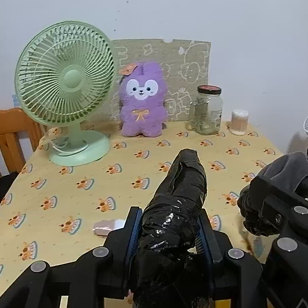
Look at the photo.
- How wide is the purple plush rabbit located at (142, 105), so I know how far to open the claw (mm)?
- About 128 millimetres
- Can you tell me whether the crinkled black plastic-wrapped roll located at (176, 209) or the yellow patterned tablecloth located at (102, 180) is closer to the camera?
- The crinkled black plastic-wrapped roll
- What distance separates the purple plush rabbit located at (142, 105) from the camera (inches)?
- About 22.0 inches
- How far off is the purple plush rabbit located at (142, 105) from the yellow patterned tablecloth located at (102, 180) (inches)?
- About 9.6 inches
